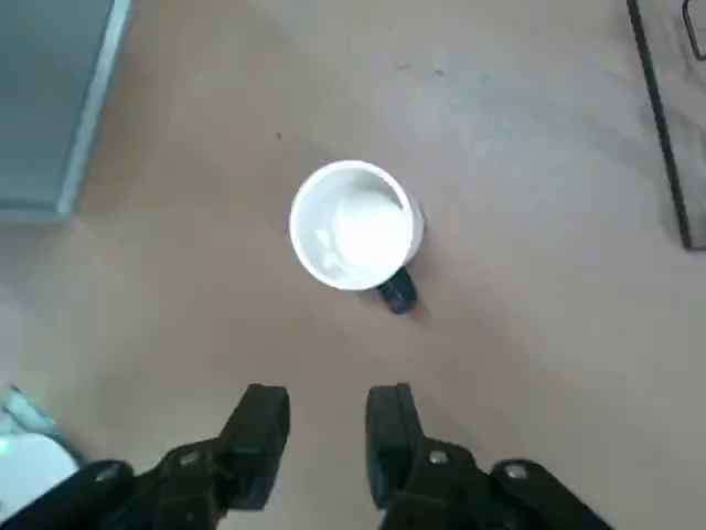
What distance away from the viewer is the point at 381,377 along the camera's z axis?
1.350 feet

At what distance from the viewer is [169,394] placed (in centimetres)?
48.7

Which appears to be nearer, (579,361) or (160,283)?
(579,361)

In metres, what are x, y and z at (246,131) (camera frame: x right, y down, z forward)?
(-0.111, -0.139, 0.429)

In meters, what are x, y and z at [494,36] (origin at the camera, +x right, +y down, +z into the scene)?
(0.116, -0.195, 0.356)

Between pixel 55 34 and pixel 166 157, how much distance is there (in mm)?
143

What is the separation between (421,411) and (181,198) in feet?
1.090

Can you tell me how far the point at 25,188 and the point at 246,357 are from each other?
11.62 inches

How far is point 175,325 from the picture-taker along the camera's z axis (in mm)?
476

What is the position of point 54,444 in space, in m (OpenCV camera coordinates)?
(-0.383, 0.222, 0.536)

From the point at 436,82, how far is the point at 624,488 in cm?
38.4

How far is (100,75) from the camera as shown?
1.509ft

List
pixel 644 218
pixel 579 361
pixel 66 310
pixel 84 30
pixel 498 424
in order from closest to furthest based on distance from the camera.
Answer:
pixel 644 218, pixel 579 361, pixel 498 424, pixel 84 30, pixel 66 310

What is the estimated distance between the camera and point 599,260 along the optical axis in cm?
34.8

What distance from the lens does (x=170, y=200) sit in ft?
1.518

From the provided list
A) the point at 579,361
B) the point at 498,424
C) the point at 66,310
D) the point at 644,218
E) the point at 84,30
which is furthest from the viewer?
the point at 66,310

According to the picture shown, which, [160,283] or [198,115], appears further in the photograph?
[160,283]

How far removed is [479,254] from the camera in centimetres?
37.5

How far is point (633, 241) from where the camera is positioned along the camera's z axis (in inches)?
13.37

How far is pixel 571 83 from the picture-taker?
34.2 centimetres

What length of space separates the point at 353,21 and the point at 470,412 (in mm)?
374

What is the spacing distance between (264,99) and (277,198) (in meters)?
0.098

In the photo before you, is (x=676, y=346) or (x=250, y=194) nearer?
(x=676, y=346)
